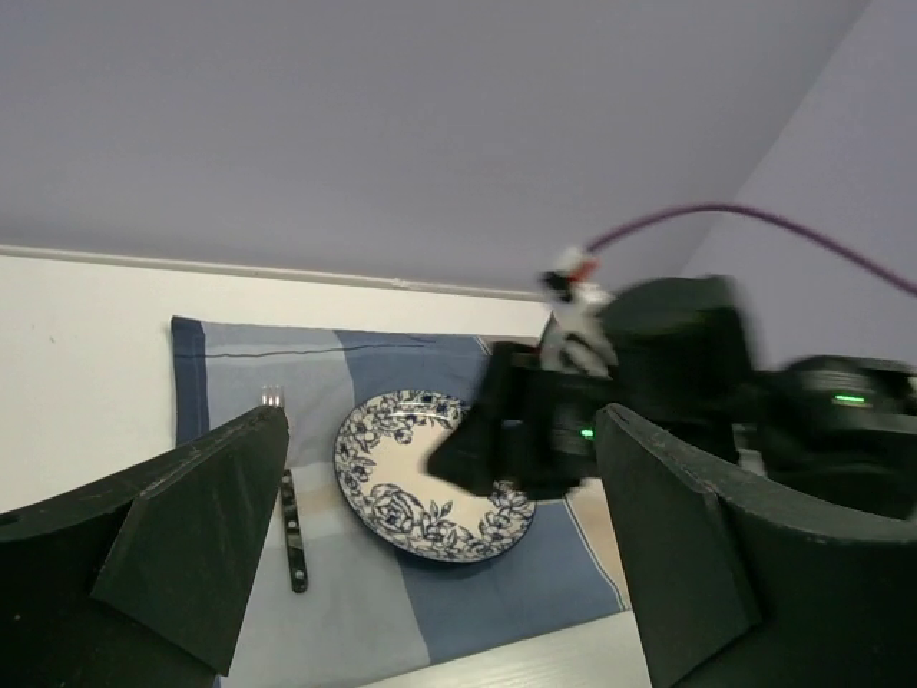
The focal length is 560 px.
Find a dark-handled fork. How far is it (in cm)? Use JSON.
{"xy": [294, 529], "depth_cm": 48.0}
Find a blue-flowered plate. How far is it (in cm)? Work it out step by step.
Pixel: (403, 489)
Edge pixels: (370, 399), (479, 561)
Size in the image = sqrt((479 - 370)**2 + (561 - 399)**2) = 195 px
Physical size ~ 20.6 cm
Distance = focal length * physical size / size in the image = 560 * 20.6 / 195 = 59.2 cm
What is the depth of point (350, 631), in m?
0.437
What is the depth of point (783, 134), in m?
0.895
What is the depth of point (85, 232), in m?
0.657
